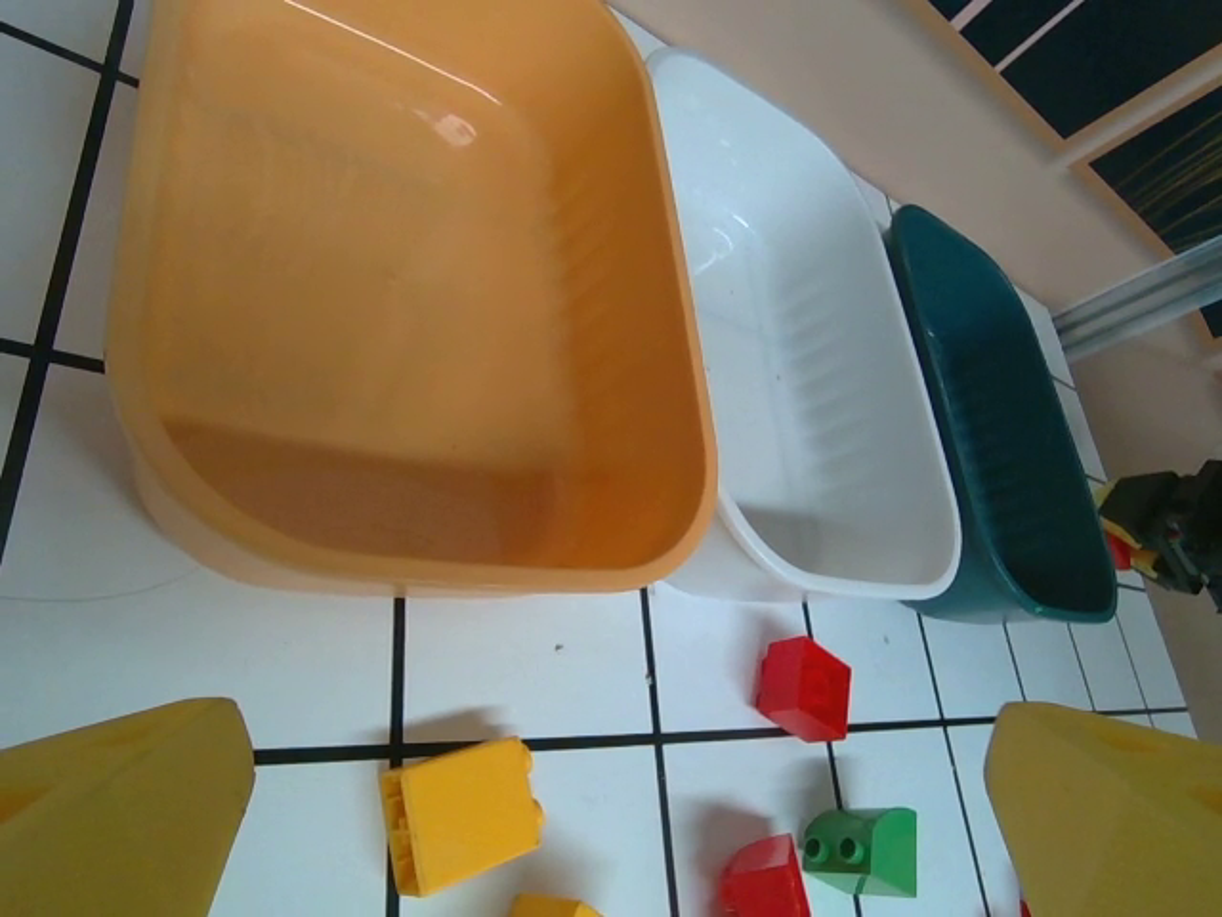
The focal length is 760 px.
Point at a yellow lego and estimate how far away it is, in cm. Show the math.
Pixel: (459, 818)
Endpoints: (388, 839), (533, 796)
Apparent span = √((533 − 388)² + (839 − 796)²) = 151 px
True span ≈ 4.1 cm
Depth = focal length × true span ÷ apparent span = 760 × 4.1 ÷ 151 = 20.6 cm
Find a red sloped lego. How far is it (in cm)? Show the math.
Pixel: (804, 688)
Endpoints: (801, 635), (801, 740)
Apparent span = 740 − 635 = 105 px
True span ≈ 4.3 cm
Depth = focal length × true span ÷ apparent span = 760 × 4.3 ÷ 105 = 31.1 cm
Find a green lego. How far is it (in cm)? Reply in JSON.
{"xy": [860, 841], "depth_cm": 28.1}
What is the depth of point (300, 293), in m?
0.241
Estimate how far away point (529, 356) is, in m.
0.291
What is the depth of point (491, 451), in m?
0.265
